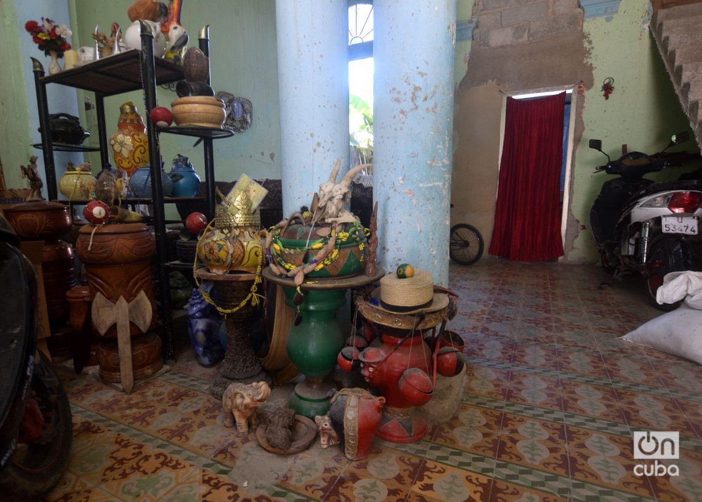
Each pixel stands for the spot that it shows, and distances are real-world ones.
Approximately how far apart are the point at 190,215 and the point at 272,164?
17.0 feet

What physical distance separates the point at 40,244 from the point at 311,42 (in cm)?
200

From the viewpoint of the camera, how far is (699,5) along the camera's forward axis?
14.9 feet

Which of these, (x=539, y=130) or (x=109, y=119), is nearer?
(x=109, y=119)

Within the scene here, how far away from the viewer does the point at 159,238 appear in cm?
241

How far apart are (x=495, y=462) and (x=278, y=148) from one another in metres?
6.90

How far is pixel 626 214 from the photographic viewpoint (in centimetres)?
394

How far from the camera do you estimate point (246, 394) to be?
169 cm

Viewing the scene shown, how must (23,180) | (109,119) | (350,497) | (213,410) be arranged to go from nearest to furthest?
(350,497), (213,410), (23,180), (109,119)

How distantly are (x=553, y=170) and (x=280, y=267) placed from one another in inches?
207

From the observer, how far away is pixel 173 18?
8.10 feet

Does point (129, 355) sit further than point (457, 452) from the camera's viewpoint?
Yes

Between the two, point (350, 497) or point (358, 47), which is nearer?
point (350, 497)

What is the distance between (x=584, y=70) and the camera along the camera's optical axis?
5332 millimetres

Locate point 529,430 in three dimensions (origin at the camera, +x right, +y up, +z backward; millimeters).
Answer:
(821, -828, -1749)

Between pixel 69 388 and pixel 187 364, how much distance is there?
0.62m

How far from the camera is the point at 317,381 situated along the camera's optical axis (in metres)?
1.89

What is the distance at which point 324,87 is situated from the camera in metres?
2.18

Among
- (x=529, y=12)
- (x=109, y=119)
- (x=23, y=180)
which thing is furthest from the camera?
(x=529, y=12)

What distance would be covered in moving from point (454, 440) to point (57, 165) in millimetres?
4291

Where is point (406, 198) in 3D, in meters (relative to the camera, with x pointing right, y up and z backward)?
(0.32, 0.30, -2.16)

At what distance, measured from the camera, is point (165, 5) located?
2.45 meters

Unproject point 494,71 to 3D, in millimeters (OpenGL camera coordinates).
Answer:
(2222, 2790, -5895)
